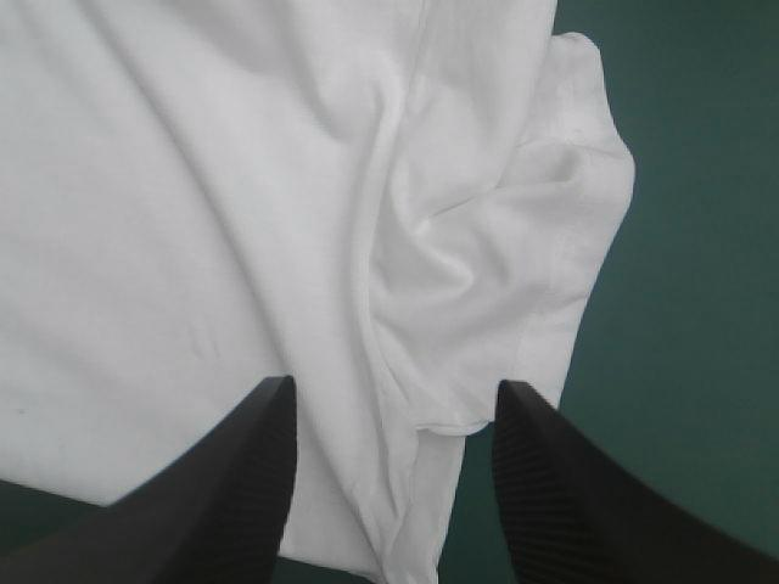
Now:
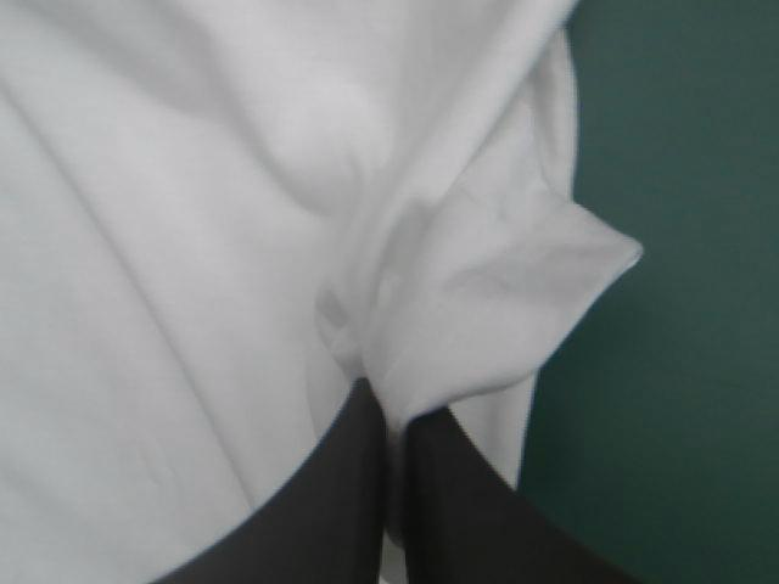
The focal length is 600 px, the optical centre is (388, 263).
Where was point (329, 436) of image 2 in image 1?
on the gripper
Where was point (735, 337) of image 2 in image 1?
[637, 225]
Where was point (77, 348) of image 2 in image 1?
[147, 244]
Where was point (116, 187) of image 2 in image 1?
[195, 120]
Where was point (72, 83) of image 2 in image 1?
[168, 45]
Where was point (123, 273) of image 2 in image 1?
[193, 185]
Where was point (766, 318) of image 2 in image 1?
[656, 211]
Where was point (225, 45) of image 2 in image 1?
[289, 23]
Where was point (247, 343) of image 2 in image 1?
[289, 236]
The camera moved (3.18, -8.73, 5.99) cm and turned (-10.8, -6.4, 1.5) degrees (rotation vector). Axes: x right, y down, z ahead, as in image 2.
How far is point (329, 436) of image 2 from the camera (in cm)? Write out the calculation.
Same point in image 1: it moves with the camera, so can't triangulate
Depth ≈ 9.4 cm
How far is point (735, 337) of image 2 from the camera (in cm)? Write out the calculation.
Same point in image 1: (637, 225)
Lens distortion: small
Corrected for the turn = (637, 225) rotated by (10.8, 6.4, -1.5) degrees = (727, 95)
Disparity in y = 95 − 337 = -242 px
Pixels from centre = 95 − 263 = -168 px
Depth = (focal length × move down − pixels from centre × move ahead) / disparity = (600 × (-8.73) − (-168) × 5.99) / (-242) = (-5238 − (-1006.32)) / (-242) = -4231.68 / (-242) = 17.5 cm
